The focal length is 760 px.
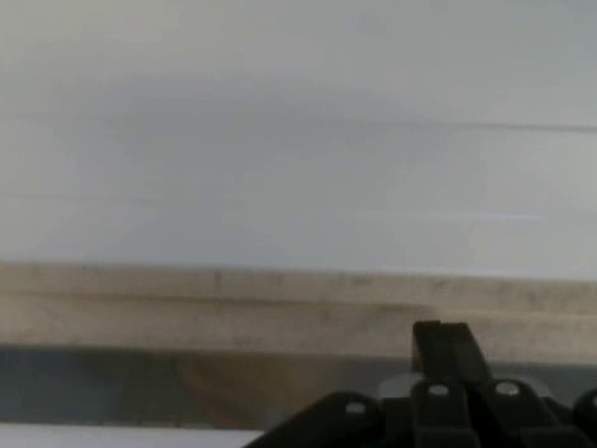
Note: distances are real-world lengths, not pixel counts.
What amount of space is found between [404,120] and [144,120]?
8.4cm

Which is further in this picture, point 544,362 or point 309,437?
point 544,362

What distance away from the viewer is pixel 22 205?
22.6 cm

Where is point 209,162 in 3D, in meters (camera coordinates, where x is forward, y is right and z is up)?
(0.238, -0.028, 0.019)

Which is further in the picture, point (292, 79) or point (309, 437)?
point (292, 79)

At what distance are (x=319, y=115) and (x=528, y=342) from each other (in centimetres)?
9.8

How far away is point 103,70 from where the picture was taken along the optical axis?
26.3 cm

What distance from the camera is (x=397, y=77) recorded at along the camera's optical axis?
262 mm

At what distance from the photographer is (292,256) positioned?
21.7 cm

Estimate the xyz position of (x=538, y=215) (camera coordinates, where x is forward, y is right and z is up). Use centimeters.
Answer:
(22.8, 7.1, 0.2)

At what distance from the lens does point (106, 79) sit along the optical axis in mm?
260

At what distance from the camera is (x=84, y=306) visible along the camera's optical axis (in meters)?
0.230

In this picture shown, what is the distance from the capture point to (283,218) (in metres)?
0.225

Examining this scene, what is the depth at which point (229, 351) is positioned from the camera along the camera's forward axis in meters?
0.246

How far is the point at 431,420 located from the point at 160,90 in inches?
6.62

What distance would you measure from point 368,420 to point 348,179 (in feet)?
0.383

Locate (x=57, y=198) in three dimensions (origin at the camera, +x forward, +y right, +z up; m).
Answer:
(0.228, -0.071, 0.008)

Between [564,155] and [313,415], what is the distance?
5.89 inches

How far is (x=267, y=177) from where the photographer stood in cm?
23.5

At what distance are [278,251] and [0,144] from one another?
0.317ft

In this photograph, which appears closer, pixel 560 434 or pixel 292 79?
pixel 560 434
